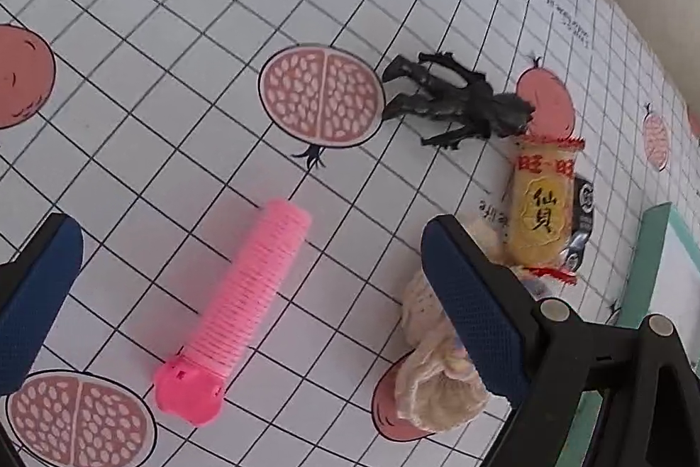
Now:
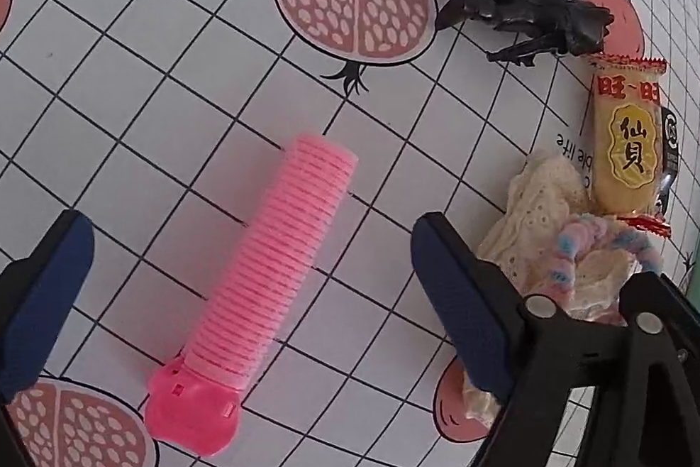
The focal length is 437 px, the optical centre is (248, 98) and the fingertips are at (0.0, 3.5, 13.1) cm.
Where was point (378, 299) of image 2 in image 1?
[326, 321]
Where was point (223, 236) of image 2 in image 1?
[214, 269]
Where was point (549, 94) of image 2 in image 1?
[475, 170]
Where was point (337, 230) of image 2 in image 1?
[297, 268]
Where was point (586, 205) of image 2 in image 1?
[502, 256]
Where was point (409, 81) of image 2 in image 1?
[357, 159]
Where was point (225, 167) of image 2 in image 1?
[217, 219]
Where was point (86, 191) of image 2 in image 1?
[113, 231]
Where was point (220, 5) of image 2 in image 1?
[218, 97]
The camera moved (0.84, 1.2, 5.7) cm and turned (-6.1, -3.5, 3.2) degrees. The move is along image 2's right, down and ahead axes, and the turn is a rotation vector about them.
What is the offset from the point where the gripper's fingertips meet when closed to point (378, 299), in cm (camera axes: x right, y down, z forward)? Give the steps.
Same point in image 1: (326, 321)
Lens distortion: too large to triangulate
Depth ≈ 14.4 cm
Right of the camera ≈ 4.8 cm
Down from the camera ≈ 7.4 cm
Offset = (right, down, depth) - fingertips = (4.8, 7.4, 14.4) - (0.0, 3.5, 13.1) = (4.8, 3.9, 1.3) cm
If I closed now, would that point be between the fingertips? no
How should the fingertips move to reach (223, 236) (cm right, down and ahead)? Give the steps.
Same point in image 1: (214, 269)
Lens distortion: small
With the camera's turn undone = (214, 269) rotated by (6.1, 3.5, -3.2) degrees = (249, 218)
Parallax in x = 249 - 223 = 26 px
Pixels from centre = 249 - 248 = 1 px
Depth = (focal length · move right - pixels from centre · move ahead) / parallax = (437 · 0.84 - 1 · 5.7) / 26 = (367.08 - 5.7) / 26 = 361.38 / 26 = 13.9 cm
Right of the camera = (x - centre x) · depth / focal length = (223 - 248) · 13.9 / 437 = -0.8 cm
Down from the camera = (y - centre y) · depth / focal length = (236 - 98) · 13.9 / 437 = 4.4 cm
Offset = (right, down, depth) - fingertips = (-0.8, 4.4, 13.9) - (0.0, 3.5, 13.1) = (-0.8, 0.9, 0.8) cm
If I closed now, would that point be between the fingertips? maybe
